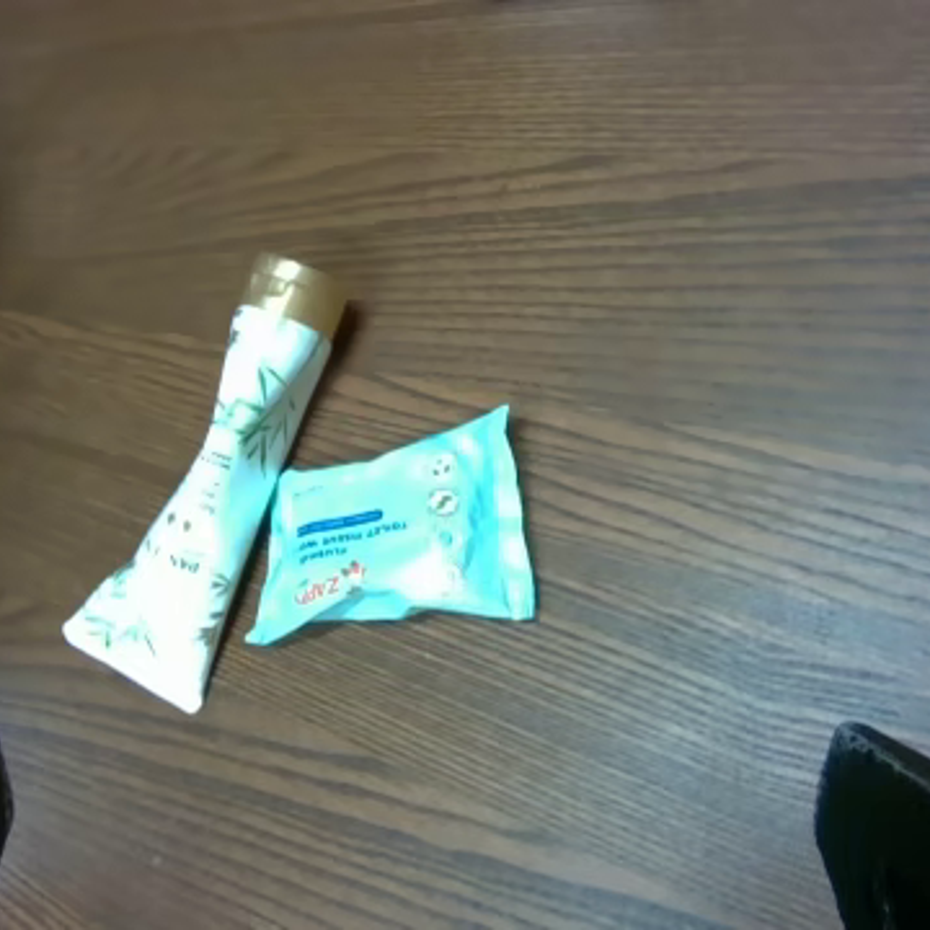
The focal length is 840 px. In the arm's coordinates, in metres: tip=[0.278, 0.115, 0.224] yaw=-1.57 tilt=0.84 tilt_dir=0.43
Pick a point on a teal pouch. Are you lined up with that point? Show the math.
Teal pouch: pixel (396, 525)
Where the gripper would land if it went straight down: (683, 745)
Error right in the picture ≈ -0.103 m
Error up in the picture ≈ 0.085 m
Picture right, in the arm's axes = (cos(yaw), sin(yaw)) = (cos(-1.57), sin(-1.57)) = (0.001, -1.000)
Picture up, in the arm's axes = (-sin(yaw), cos(yaw)) = (1.000, 0.001)
Move = error right × picture right + error up × picture up = -0.103 × (0.001, -1.000) + 0.085 × (1.000, 0.001) = (0.085, 0.103) m
New position = tip + move = (0.278, 0.115) + (0.085, 0.103) = (0.363, 0.218) m
Length of the move = √(0.085² + 0.103²) = 0.134 m
Lined up (within 0.02 m)? 0.134 ≥ 0.02, so no
